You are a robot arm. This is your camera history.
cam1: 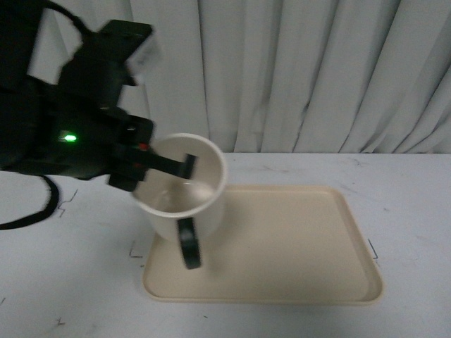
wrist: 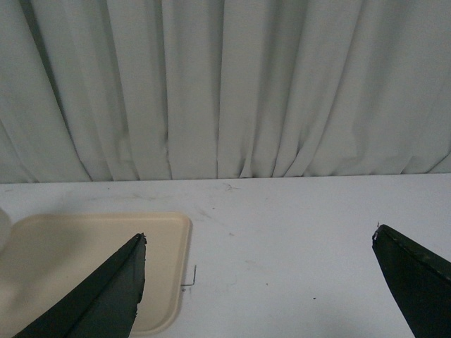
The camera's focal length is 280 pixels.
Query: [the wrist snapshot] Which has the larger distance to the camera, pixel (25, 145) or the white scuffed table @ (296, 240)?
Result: pixel (25, 145)
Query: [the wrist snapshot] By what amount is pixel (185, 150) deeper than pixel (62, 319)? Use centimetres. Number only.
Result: 50.3
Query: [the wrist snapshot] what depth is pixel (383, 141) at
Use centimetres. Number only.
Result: 56.4
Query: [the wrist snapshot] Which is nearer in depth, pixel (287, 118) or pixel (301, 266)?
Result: pixel (301, 266)
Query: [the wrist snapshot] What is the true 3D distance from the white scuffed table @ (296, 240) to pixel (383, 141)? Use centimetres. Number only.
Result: 28.7
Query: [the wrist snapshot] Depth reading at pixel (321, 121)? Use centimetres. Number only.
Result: 52.2
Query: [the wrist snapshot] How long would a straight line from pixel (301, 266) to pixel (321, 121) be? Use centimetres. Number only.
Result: 26.5
